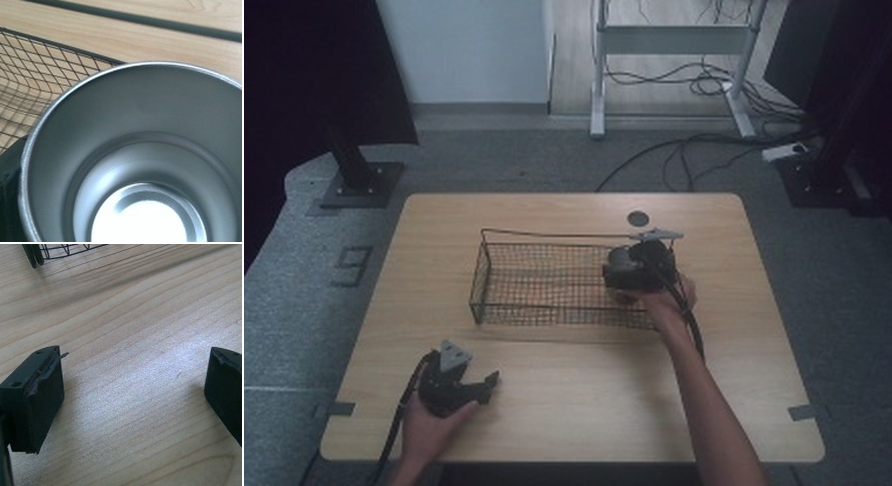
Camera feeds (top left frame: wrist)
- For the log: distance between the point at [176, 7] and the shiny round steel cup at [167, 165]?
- 0.259 meters
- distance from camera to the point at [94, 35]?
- 0.298 meters
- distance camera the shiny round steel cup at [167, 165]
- 0.110 meters
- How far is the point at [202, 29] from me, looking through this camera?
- 0.102 meters
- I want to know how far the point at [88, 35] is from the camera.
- 0.300 meters
